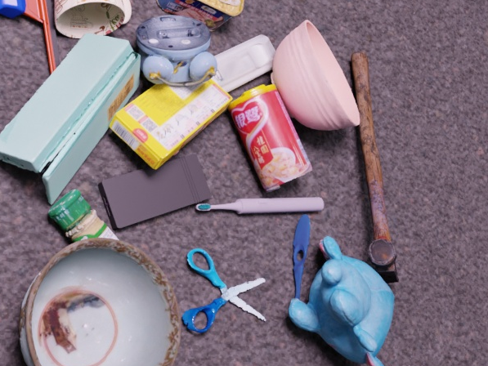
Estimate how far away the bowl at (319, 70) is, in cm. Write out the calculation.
Edges: (299, 24), (355, 126)
True size ≈ 15.2 cm
Size in the image = √((355 - 299)² + (126 - 24)²) = 116 px
Focal length ≈ 750 px
Depth = focal length · true size / size in the image = 750 · 15.2 / 116 = 98.3 cm
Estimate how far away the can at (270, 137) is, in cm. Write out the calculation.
Edges: (248, 89), (289, 181)
True size ≈ 12.7 cm
Size in the image = √((289 - 248)² + (181 - 89)²) = 101 px
Depth = focal length · true size / size in the image = 750 · 12.7 / 101 = 94.3 cm
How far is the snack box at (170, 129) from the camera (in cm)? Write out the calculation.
Edges: (131, 149), (213, 78)
True size ≈ 12.8 cm
Size in the image = √((213 - 131)² + (149 - 78)²) = 108 px
Depth = focal length · true size / size in the image = 750 · 12.8 / 108 = 88.9 cm
